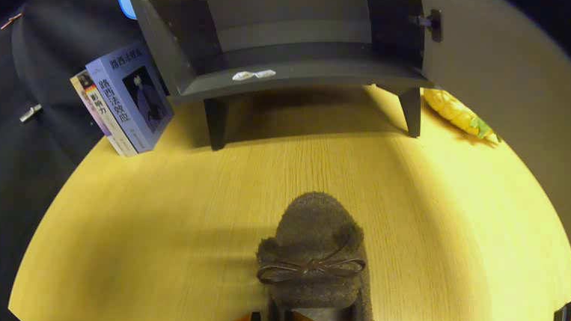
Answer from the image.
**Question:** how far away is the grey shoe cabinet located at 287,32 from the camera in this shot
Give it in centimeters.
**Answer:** 46.8

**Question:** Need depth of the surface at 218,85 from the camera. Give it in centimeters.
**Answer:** 30.6

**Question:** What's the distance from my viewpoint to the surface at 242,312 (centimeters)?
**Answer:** 18.9

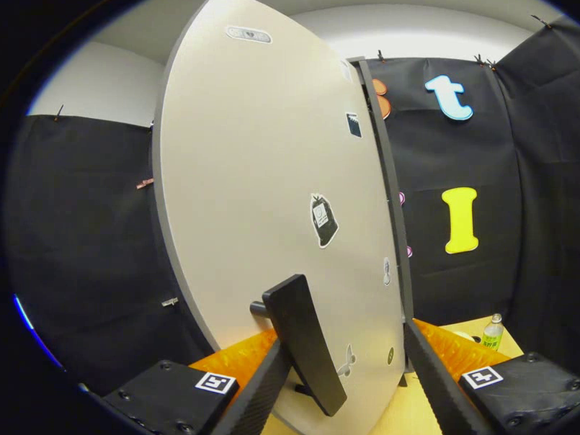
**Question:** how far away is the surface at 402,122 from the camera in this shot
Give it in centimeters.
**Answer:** 75.0

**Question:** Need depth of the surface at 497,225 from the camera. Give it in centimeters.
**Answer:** 65.9

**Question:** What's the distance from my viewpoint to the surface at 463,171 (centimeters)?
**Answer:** 69.1

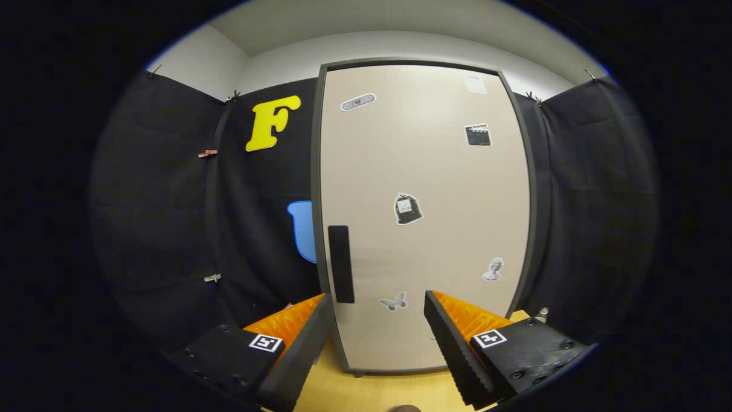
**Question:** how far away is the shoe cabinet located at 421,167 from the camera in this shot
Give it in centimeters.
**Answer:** 28.2

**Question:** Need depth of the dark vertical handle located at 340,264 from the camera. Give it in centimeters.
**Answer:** 30.3

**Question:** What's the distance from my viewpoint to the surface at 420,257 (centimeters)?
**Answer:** 28.8

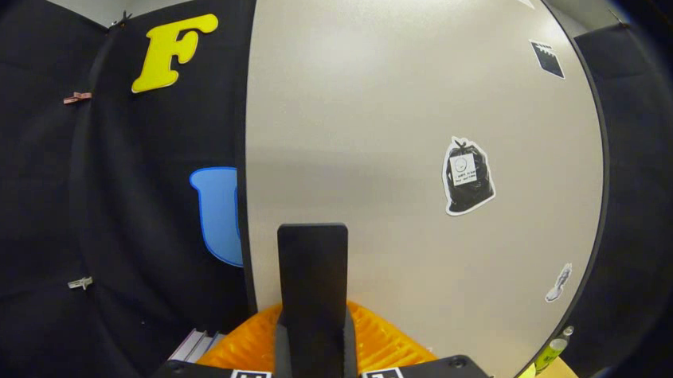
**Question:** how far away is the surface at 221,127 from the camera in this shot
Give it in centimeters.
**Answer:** 63.3

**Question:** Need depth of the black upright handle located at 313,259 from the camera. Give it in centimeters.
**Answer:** 11.5

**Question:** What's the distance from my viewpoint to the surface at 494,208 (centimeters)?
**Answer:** 16.3

